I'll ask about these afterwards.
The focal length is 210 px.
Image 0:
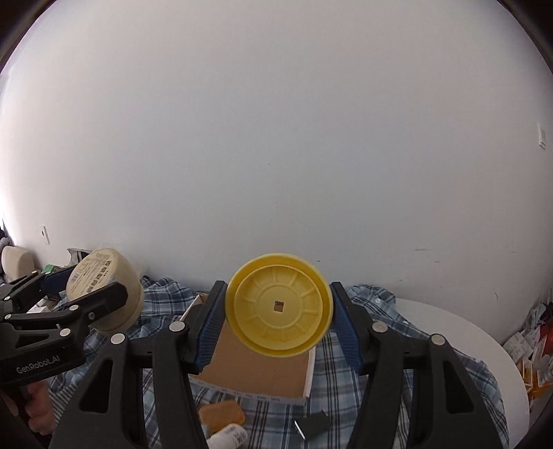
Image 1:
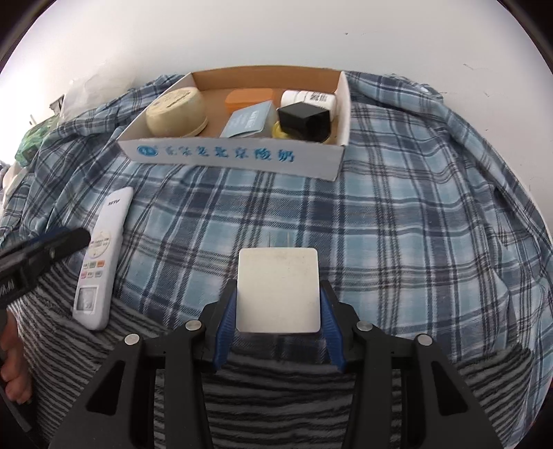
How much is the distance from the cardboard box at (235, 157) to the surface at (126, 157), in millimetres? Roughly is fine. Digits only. 185
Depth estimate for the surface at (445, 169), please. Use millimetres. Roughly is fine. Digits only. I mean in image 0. 337
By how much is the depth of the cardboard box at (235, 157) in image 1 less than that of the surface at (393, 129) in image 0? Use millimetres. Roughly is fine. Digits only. 164
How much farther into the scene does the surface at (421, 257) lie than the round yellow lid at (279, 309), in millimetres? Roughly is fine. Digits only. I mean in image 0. 304
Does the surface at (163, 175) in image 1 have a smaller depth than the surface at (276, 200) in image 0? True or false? true
